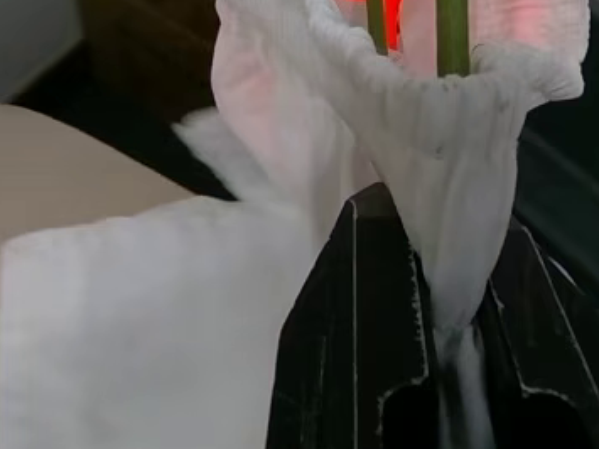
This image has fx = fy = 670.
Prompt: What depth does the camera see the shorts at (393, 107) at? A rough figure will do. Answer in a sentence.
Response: From where the picture was taken, the shorts at (393, 107) are about 64 mm away.

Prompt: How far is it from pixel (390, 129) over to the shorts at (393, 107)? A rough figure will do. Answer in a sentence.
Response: Pixel (390, 129) and the shorts at (393, 107) are 3 mm apart.

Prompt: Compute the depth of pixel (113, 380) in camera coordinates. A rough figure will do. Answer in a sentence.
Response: Pixel (113, 380) is at a depth of 319 mm.

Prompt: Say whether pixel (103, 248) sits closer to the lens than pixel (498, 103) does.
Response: No.

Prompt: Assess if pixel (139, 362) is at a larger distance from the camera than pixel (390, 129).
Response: Yes.

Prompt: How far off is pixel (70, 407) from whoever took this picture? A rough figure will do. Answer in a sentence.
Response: Measured from the camera, pixel (70, 407) is 311 mm away.

